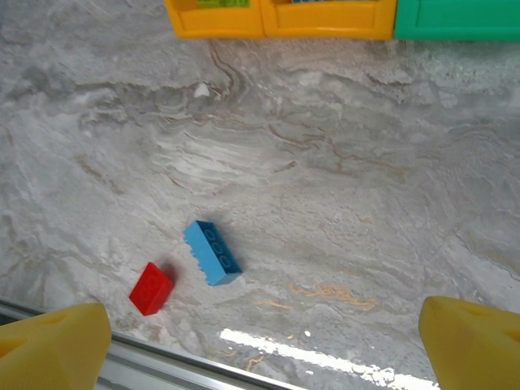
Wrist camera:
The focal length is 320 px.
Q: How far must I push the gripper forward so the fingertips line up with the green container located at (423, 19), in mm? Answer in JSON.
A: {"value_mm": 201}
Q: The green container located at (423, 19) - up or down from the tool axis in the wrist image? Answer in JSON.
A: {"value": "up"}
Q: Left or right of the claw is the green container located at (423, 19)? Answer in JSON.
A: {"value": "right"}
